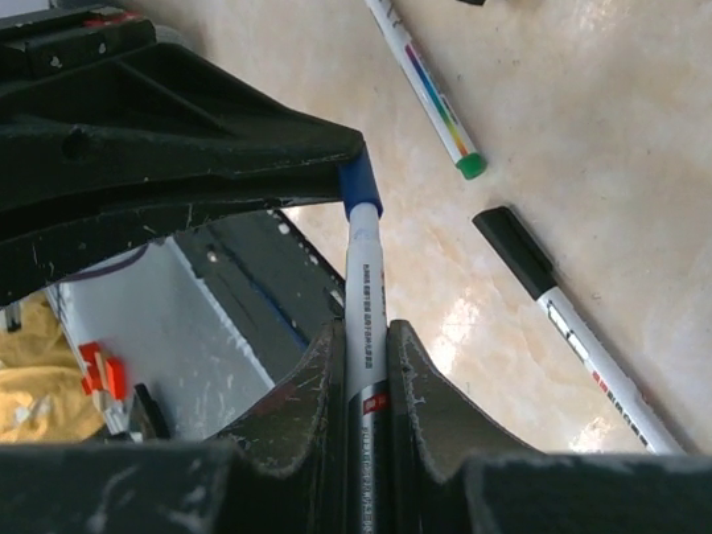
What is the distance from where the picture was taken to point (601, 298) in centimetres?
20.3

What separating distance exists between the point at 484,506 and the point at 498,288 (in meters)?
0.216

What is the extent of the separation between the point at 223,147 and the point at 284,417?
0.339 ft

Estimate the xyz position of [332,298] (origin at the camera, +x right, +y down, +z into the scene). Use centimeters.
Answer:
(-1.3, 1.8, 34.0)

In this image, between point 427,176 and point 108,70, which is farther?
point 427,176

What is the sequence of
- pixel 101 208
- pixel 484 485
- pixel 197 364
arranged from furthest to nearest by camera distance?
pixel 197 364 → pixel 101 208 → pixel 484 485

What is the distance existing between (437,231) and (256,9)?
0.185m

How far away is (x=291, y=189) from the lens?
0.594 feet

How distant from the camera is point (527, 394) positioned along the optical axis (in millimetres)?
241

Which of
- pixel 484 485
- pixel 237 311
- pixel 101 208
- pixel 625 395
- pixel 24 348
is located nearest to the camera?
pixel 484 485

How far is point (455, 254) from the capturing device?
0.256 metres

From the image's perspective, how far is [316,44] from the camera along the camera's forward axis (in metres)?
0.301

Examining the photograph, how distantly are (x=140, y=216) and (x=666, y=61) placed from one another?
0.541ft

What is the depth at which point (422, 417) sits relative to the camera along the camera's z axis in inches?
3.19

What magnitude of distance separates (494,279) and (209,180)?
0.126 m

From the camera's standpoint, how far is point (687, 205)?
0.173 metres

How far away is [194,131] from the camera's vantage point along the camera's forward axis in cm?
17.5

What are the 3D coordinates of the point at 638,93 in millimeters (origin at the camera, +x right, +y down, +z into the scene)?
(91, -56, 177)

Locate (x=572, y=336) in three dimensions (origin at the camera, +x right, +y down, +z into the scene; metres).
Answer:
(0.079, 0.025, 0.205)

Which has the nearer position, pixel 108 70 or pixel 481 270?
pixel 108 70

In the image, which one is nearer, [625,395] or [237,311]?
[625,395]

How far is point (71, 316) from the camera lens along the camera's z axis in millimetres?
911

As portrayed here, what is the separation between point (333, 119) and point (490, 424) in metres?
0.248
